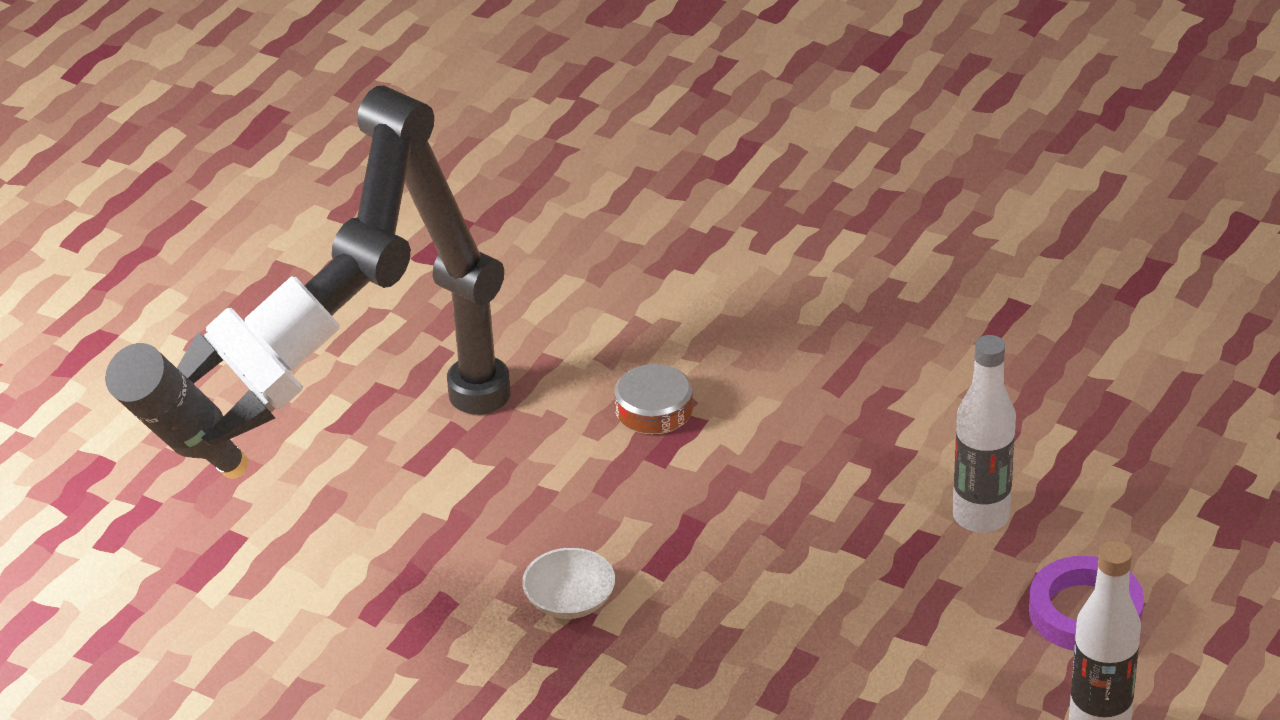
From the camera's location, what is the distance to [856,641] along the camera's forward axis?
10.011 feet

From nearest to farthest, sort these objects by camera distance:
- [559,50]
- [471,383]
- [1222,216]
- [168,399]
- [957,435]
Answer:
[168,399], [957,435], [471,383], [1222,216], [559,50]

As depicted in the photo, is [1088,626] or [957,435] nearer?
[1088,626]

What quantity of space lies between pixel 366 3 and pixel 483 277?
852 millimetres

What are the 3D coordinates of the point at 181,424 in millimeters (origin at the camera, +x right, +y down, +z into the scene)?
(-436, 61, 2887)

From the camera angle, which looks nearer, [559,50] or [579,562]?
[579,562]

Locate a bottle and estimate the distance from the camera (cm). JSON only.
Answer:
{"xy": [984, 443], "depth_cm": 308.4}

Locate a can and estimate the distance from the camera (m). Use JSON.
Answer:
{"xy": [653, 399], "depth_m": 3.289}

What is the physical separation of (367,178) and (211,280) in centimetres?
60.1

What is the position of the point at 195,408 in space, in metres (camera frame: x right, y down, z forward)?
(-0.423, 0.046, 2.893)

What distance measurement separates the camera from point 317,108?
12.410ft

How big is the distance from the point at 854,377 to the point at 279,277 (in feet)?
2.26

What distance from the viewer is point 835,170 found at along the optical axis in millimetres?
3648

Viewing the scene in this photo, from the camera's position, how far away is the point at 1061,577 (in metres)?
3.08

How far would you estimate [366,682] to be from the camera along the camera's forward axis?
9.947 ft

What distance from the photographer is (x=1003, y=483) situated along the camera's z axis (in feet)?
10.26

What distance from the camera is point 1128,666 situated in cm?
287.1

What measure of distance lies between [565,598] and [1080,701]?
542 millimetres

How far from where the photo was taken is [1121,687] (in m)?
2.88
